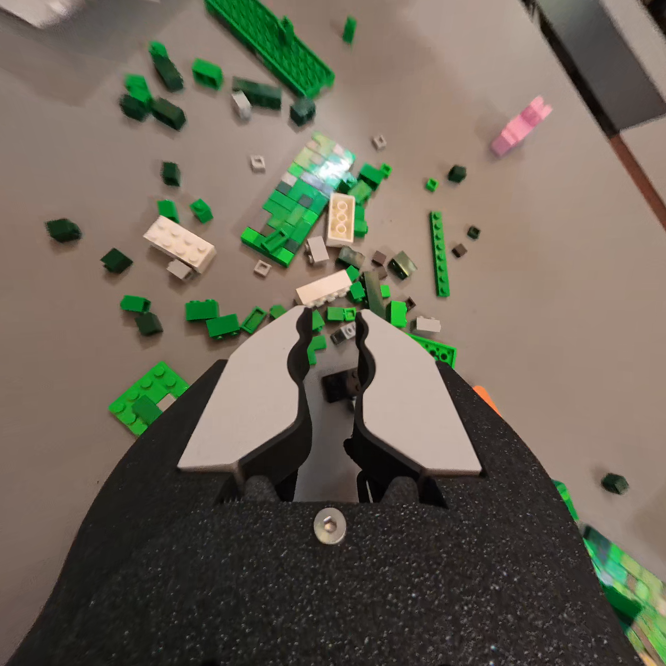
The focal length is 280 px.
| point 396,205 z-depth | 20.1 cm |
| point 53,557 z-depth | 12.5 cm |
| point 560,375 z-depth | 20.1 cm |
| point 465,350 z-depth | 19.0 cm |
